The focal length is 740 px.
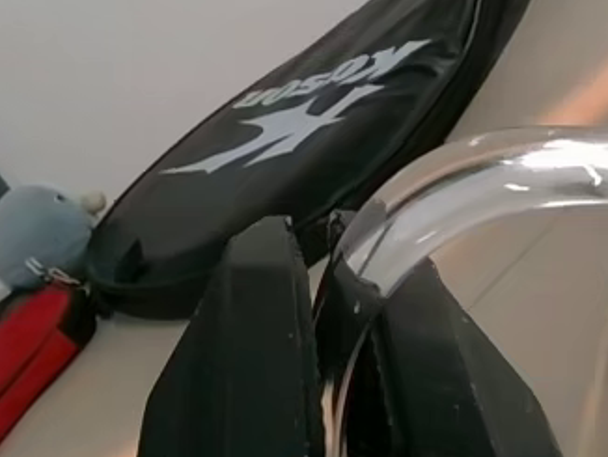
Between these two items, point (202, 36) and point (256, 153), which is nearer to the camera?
point (256, 153)

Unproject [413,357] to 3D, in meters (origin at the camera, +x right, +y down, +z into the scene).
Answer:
(0.010, 0.012, 0.069)

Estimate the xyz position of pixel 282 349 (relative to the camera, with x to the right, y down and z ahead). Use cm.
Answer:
(-0.2, 1.1, 6.7)

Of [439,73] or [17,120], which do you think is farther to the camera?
[17,120]

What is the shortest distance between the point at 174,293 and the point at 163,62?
1.636 ft

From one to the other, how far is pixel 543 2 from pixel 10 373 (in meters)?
0.374

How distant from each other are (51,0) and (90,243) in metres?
0.404

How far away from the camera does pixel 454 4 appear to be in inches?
16.97

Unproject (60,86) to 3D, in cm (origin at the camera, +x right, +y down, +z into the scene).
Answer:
(-25.5, -14.9, 75.2)

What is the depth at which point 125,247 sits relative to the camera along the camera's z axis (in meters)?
0.406

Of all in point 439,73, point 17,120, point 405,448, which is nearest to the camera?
point 405,448

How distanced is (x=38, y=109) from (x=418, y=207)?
736 mm

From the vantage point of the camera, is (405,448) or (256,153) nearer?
(405,448)

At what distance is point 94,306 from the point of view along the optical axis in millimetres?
402

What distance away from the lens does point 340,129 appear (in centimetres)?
38.0

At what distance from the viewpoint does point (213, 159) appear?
0.452m

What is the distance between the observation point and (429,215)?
3.10 inches

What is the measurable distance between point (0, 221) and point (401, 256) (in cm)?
42.5

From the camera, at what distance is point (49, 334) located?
0.378m

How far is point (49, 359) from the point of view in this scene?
37.1cm

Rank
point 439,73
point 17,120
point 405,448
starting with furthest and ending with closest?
1. point 17,120
2. point 439,73
3. point 405,448

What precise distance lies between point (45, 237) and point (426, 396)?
0.412m

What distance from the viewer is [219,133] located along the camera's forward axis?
1.622 ft
